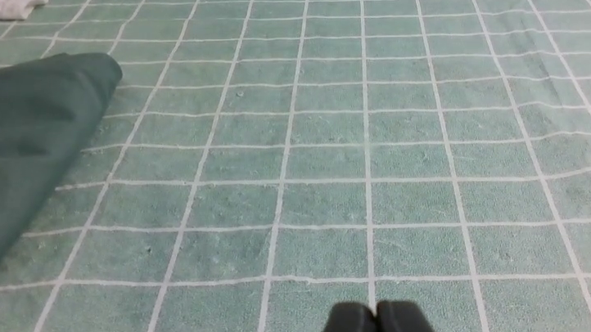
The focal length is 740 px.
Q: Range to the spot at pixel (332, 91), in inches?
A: 19.9 inches
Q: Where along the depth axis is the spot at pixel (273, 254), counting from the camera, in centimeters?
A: 36.6 centimeters
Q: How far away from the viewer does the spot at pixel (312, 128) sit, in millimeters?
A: 465 millimeters
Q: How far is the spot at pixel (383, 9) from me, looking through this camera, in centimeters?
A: 62.7 centimeters
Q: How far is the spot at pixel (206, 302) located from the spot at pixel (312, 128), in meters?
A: 0.159 meters
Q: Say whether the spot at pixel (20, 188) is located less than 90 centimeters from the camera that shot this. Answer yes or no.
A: yes
